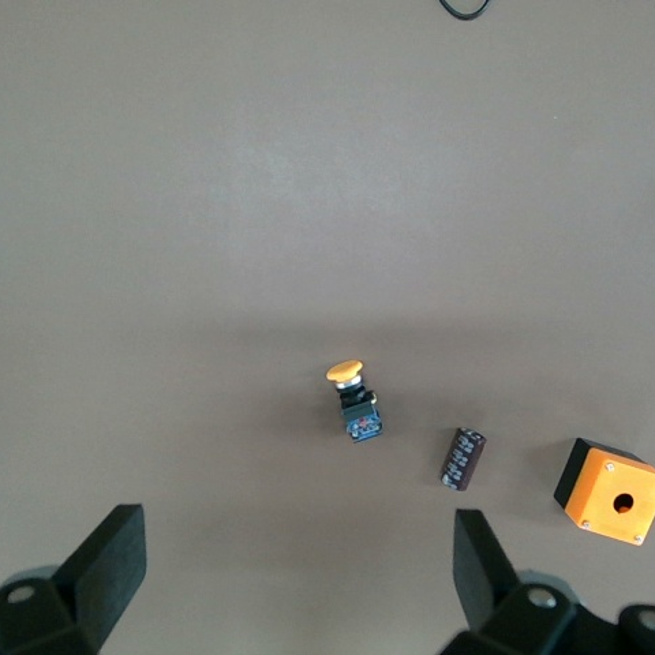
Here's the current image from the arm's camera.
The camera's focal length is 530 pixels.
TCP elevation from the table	40.3 cm.
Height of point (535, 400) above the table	0.0 cm.
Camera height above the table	55.5 cm.
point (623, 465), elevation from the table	6.0 cm.
